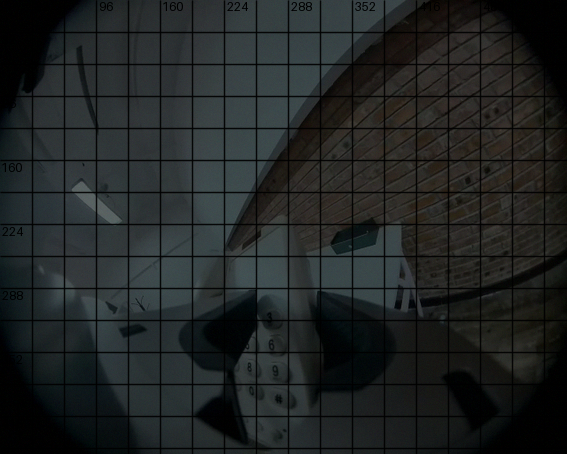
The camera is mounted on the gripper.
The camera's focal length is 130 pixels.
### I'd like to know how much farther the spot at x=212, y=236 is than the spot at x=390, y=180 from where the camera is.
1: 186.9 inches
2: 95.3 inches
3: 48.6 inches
2

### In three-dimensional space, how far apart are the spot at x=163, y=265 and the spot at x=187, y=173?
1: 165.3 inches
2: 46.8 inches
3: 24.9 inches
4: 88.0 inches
4

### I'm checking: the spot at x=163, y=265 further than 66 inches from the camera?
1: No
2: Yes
2

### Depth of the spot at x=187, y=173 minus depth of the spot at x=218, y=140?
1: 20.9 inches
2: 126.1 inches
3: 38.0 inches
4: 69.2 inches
3

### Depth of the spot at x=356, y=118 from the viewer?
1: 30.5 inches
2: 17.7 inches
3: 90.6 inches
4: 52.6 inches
2

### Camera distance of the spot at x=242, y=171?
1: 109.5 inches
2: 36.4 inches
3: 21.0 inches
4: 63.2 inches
2

